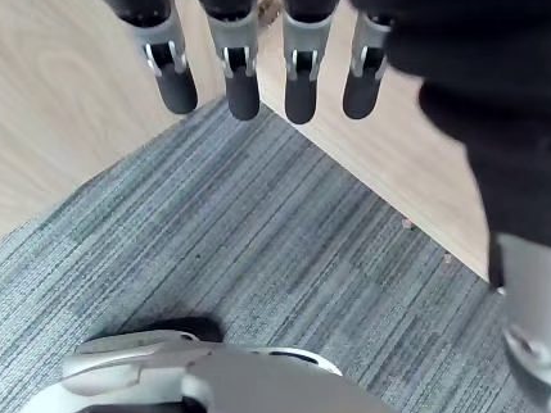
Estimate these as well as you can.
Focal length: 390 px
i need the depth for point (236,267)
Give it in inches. 24.4
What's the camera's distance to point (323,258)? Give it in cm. 63.1
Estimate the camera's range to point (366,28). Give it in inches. 4.4
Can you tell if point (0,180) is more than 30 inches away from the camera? no
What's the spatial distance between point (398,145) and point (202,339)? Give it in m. 0.424
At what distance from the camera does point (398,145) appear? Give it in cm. 61.0
